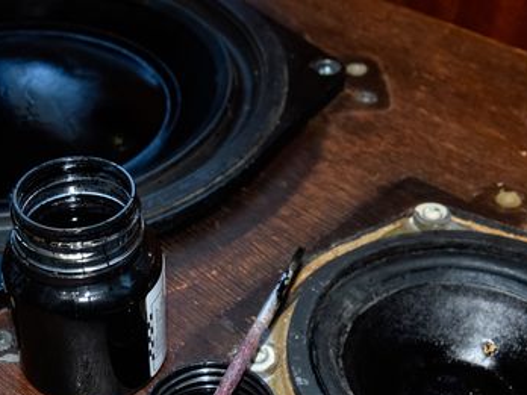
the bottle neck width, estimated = 3.8 cm.
